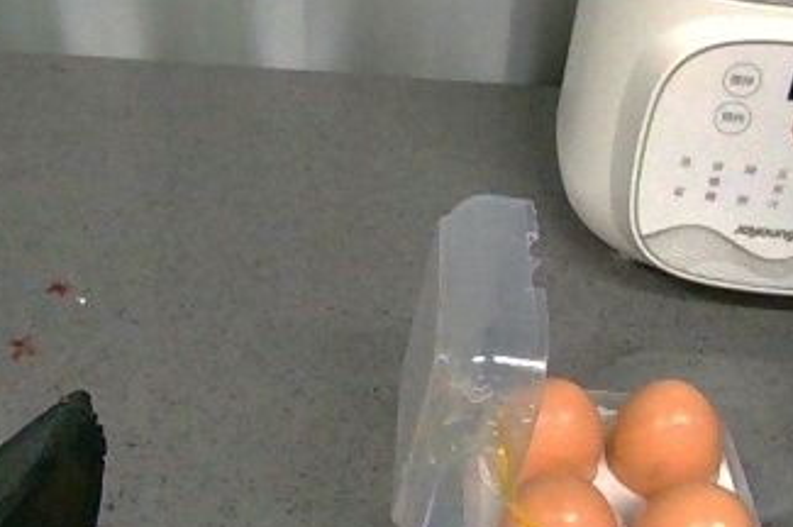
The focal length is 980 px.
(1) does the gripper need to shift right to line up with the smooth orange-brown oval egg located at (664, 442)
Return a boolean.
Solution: true
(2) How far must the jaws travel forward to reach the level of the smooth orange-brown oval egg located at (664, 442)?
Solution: 0.186 m
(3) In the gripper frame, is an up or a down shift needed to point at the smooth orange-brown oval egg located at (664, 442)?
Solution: down
